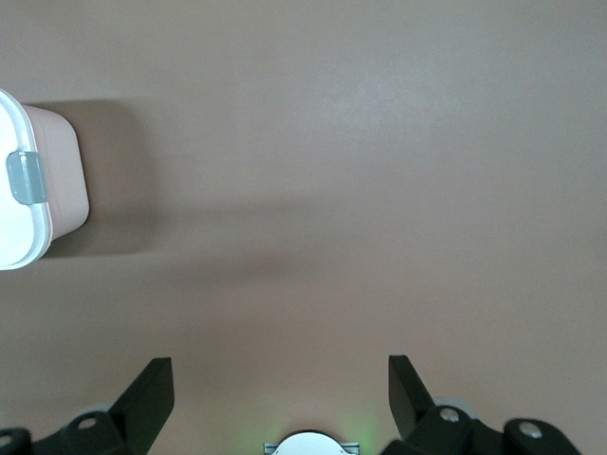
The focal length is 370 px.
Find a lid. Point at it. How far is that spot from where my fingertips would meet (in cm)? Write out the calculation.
Where the fingertips would meet: pixel (281, 362), depth ≈ 16.4 cm
Lid: pixel (26, 227), depth ≈ 47.1 cm
Ahead = object depth − fingertip depth = 47.1 − 16.4 = 30.7 cm
Right of the fingertips ≈ -35.2 cm
Down from the fingertips ≈ -6.1 cm
Straight-line distance = √(ahead² + right² + down²) = √(30.7² + (-35.2)² + (-6.1)²) = 47.1 cm
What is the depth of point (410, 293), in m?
0.63
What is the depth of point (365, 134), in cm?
57.6
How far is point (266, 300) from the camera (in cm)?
64.7
